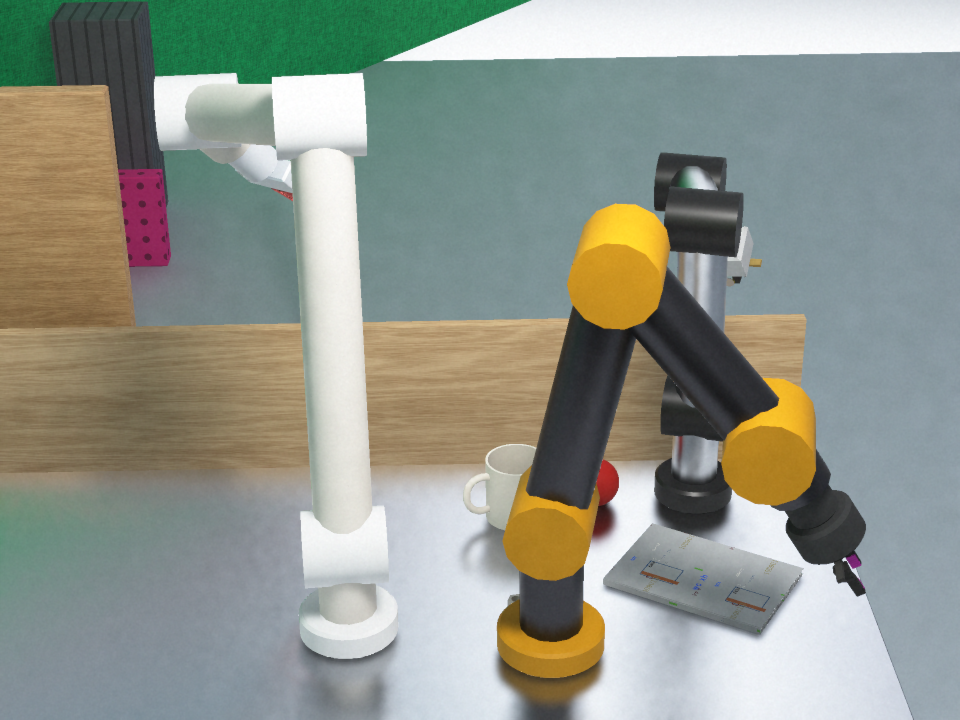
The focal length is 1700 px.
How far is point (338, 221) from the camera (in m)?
1.887
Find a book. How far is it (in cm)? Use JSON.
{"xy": [704, 577], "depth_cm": 216.0}
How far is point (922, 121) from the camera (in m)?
5.799
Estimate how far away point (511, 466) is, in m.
2.318
